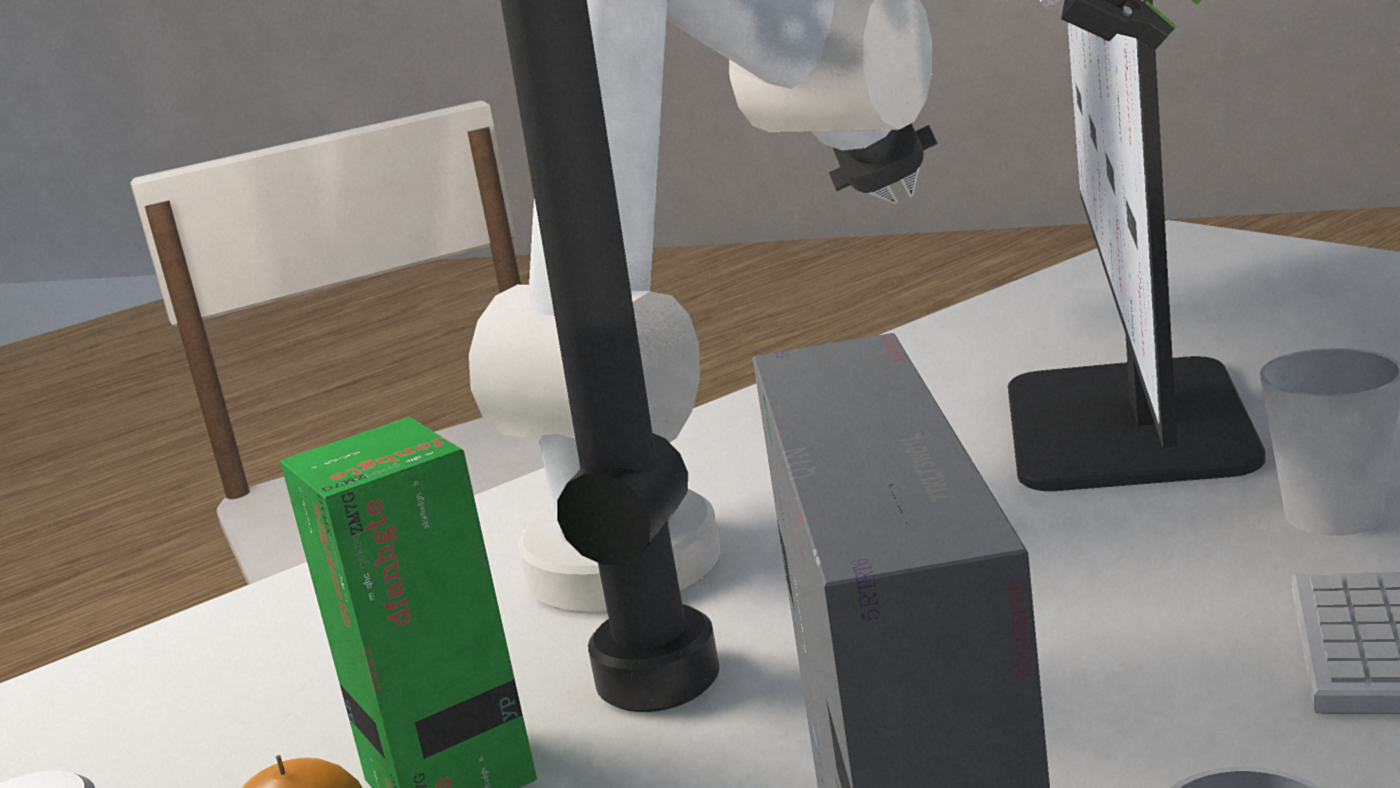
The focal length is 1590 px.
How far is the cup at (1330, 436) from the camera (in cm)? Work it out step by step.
True size ~ 12.0 cm
Opposite edges: (1330, 348), (1330, 534)
Size in the image = 534 - 348 = 186 px
Distance from the camera = focal length * true size / size in the image = 1590 * 12.0 / 186 = 102.6 cm
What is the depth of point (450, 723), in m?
0.833
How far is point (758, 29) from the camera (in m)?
1.086
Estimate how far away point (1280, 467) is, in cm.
99.8
